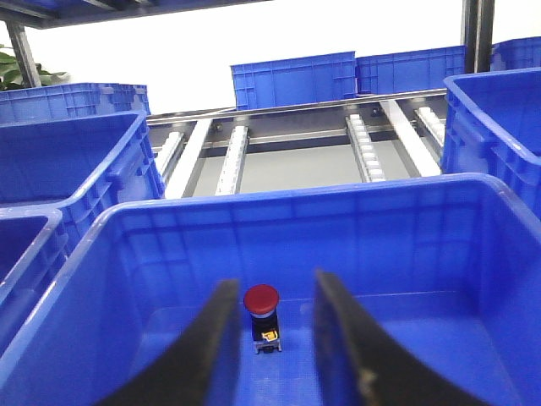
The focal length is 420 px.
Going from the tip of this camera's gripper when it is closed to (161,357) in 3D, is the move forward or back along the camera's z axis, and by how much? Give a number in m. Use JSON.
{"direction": "back", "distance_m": 0.040}

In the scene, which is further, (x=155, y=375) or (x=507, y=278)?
(x=507, y=278)

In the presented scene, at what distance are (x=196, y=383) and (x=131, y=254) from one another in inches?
17.99

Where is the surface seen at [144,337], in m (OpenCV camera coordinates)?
(-0.151, 0.178, 0.515)

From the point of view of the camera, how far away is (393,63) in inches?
71.03

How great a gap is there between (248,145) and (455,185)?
73.2 centimetres

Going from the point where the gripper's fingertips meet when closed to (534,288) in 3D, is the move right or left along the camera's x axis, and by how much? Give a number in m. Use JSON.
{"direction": "right", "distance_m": 0.226}

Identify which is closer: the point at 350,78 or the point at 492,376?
the point at 492,376

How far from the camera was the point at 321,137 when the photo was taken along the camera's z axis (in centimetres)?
110.7

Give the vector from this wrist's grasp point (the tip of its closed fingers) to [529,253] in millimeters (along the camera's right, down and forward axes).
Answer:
(223, 20, 247)

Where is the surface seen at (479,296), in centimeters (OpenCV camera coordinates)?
(24.0, 11.7, 47.5)

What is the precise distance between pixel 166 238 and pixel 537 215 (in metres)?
0.421

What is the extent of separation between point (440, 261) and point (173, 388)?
483 mm

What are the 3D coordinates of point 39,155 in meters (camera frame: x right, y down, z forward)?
(-0.441, -0.073, 0.810)

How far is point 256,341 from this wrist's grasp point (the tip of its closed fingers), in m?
0.371

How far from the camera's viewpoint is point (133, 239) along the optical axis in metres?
0.492

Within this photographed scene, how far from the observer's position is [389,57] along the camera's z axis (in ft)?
5.913

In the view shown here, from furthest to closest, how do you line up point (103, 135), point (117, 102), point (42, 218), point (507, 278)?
point (117, 102)
point (103, 135)
point (42, 218)
point (507, 278)

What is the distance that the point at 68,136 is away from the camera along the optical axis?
2.589 ft

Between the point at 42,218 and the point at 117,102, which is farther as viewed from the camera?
the point at 117,102

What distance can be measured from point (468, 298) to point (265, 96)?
1149 millimetres

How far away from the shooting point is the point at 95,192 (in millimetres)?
552

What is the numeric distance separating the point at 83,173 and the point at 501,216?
2.378ft

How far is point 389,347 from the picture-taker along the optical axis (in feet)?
0.253

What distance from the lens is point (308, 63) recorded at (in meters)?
1.475

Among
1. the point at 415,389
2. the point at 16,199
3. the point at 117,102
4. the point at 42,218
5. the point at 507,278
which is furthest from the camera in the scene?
the point at 117,102

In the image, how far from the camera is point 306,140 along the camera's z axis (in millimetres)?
1113
